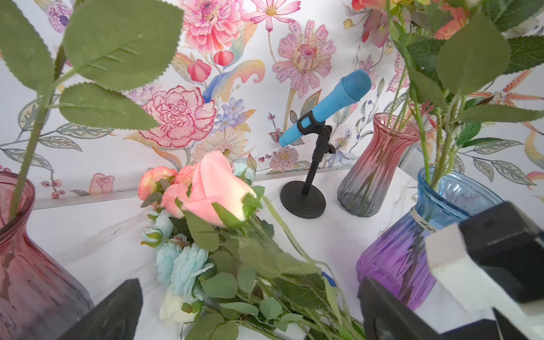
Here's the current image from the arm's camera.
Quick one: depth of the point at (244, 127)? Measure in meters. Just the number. 0.529
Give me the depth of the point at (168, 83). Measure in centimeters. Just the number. 40.8
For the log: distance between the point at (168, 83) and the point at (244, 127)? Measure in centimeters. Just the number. 18.6
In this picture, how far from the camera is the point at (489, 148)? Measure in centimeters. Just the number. 66.3
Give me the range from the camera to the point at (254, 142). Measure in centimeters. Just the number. 56.7
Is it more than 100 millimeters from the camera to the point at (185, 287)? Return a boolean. True
